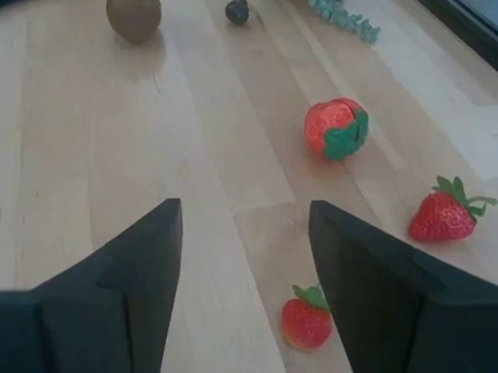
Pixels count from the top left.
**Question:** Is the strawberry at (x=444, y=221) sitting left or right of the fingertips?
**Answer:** right

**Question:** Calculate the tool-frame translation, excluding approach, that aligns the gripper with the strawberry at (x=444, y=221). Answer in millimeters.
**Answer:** 132 mm to the right, then 55 mm down

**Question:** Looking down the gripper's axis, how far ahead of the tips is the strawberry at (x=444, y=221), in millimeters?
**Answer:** 105 mm

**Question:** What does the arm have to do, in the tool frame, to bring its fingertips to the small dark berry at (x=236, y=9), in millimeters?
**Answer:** 17 mm to the right, then 71 mm up, then 311 mm forward

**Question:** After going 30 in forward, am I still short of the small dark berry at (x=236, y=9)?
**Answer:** no

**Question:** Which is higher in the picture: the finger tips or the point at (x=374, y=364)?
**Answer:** the finger tips

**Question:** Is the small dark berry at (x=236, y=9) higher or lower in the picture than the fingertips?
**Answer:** higher

